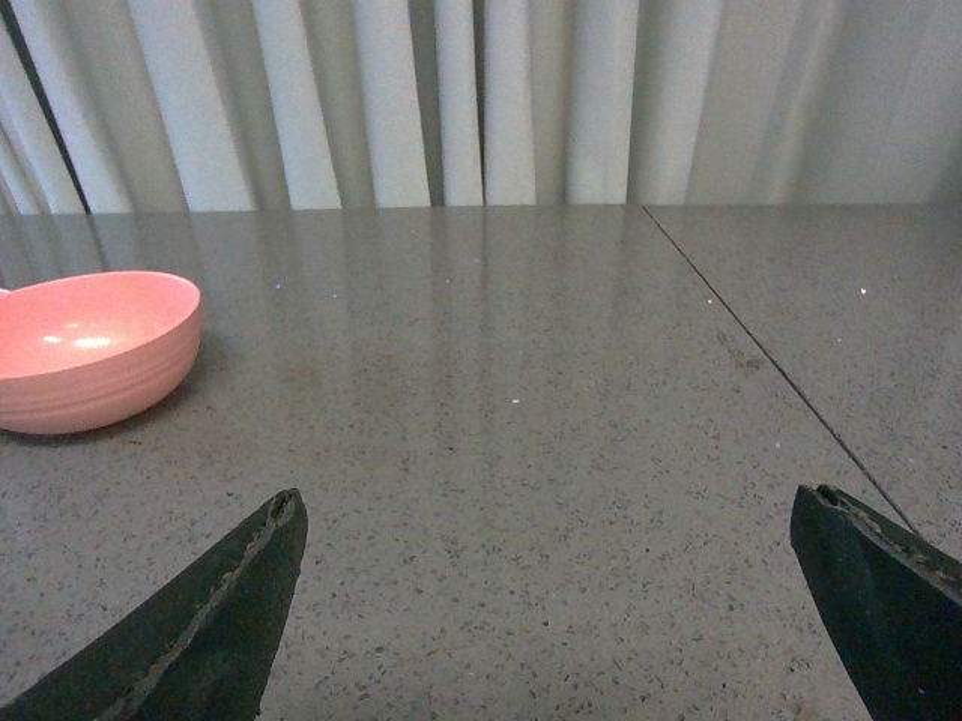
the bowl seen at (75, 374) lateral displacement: Left by 20 centimetres.
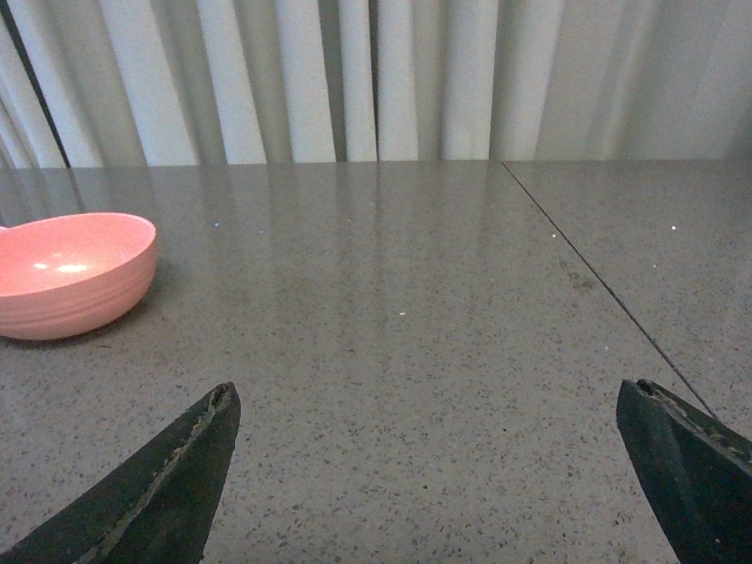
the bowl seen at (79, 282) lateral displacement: Left by 19 centimetres.
